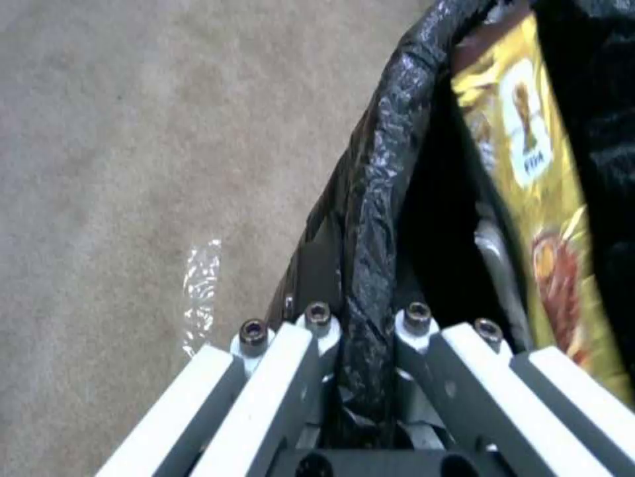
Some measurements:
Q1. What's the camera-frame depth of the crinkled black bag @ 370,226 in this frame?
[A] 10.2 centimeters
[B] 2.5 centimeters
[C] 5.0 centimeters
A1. A

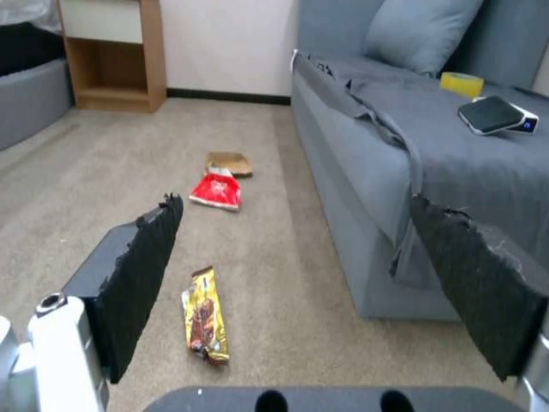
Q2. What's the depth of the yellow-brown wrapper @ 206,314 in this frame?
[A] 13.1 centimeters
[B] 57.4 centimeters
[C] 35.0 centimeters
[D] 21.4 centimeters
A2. B

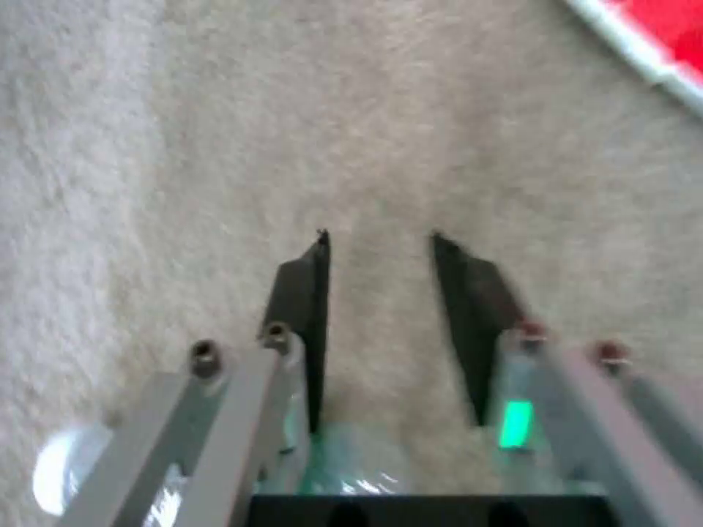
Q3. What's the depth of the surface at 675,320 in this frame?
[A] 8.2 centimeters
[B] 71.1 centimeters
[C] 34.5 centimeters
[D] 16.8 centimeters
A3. D

